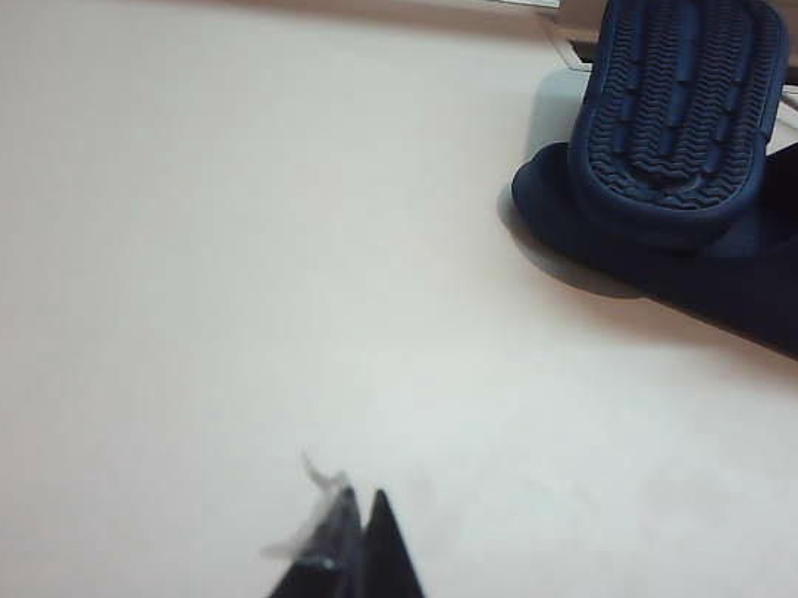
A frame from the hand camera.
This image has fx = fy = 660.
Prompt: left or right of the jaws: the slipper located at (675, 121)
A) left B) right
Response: B

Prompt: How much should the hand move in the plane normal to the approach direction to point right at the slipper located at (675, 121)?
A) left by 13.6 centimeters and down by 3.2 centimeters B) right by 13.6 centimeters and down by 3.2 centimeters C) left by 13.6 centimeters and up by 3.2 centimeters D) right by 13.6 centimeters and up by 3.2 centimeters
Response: B

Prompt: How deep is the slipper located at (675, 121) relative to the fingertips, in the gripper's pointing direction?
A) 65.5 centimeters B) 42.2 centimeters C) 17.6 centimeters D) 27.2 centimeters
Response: D

